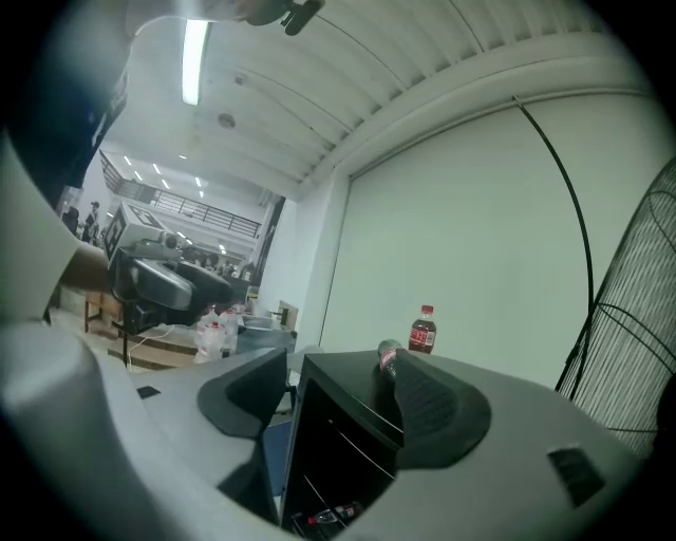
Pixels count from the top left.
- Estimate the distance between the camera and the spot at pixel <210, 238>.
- ~5.26 m
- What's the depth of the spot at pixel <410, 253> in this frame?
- ~0.95 m
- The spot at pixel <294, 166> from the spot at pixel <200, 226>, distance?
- ~5.67 m
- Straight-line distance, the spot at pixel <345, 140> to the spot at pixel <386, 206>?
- ~0.99 m
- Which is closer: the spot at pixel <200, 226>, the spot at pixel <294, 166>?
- the spot at pixel <294, 166>
